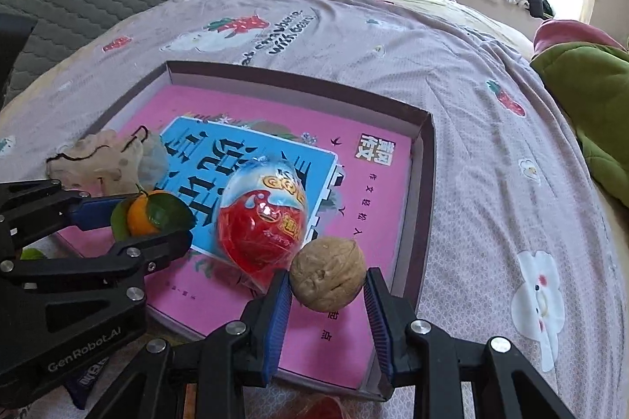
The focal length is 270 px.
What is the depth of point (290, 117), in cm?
23.5
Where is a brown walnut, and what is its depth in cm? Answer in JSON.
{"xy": [327, 273], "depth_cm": 10.4}
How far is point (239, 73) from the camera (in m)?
0.239
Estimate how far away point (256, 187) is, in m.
0.127
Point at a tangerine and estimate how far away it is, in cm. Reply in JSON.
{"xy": [143, 216], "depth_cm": 12.3}
